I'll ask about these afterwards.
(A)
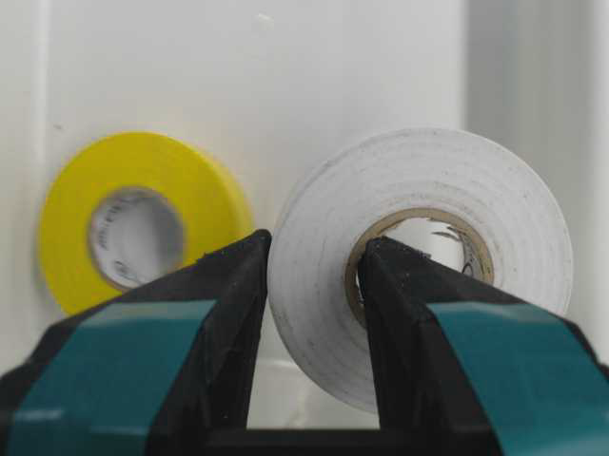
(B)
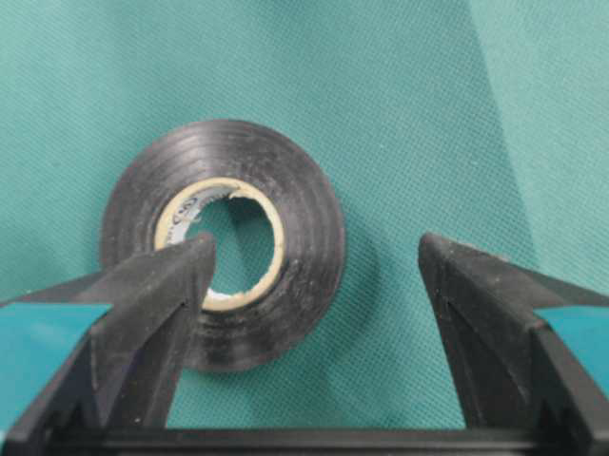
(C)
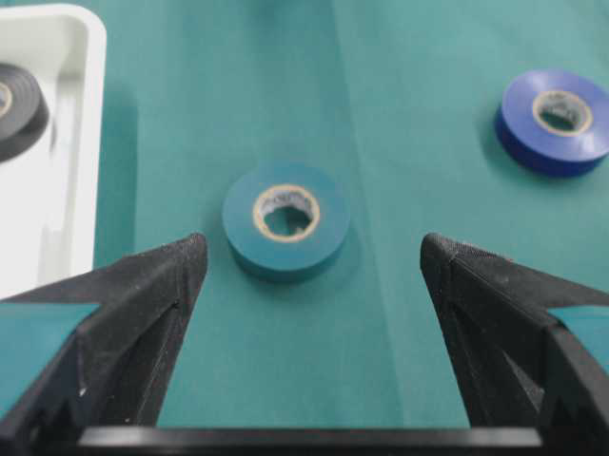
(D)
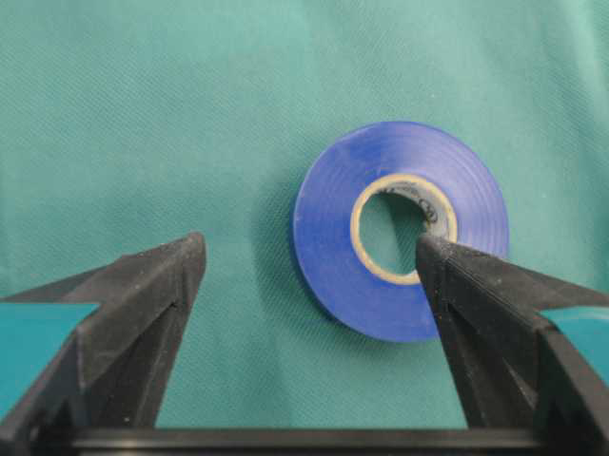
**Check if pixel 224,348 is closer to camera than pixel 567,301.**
No.

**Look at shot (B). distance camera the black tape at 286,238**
16.3 cm.

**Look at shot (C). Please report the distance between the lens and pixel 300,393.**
30.9 cm.

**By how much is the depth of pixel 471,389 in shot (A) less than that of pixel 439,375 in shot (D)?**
14.8 cm.

